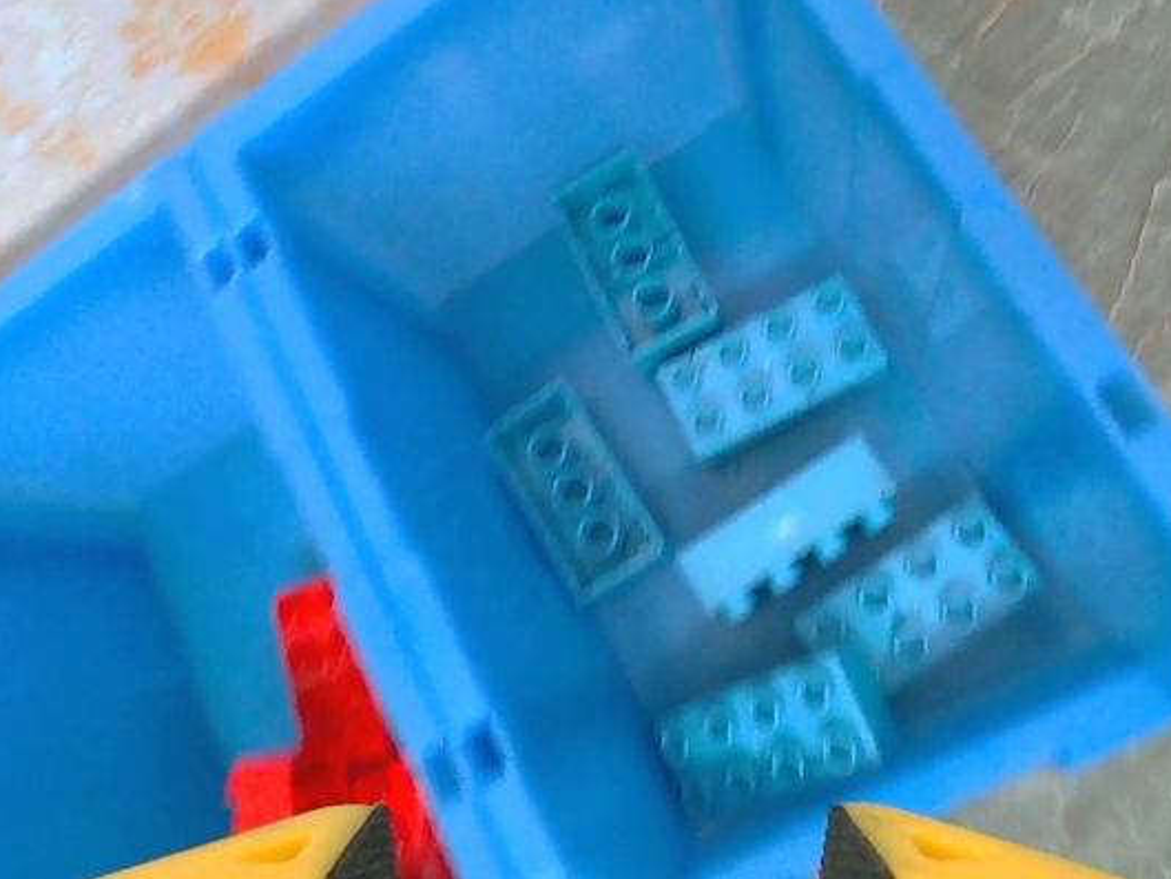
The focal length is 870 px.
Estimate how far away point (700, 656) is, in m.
0.279
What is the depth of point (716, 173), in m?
0.294
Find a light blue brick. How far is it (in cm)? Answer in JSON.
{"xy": [809, 348], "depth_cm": 26.2}
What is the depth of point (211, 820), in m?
0.301
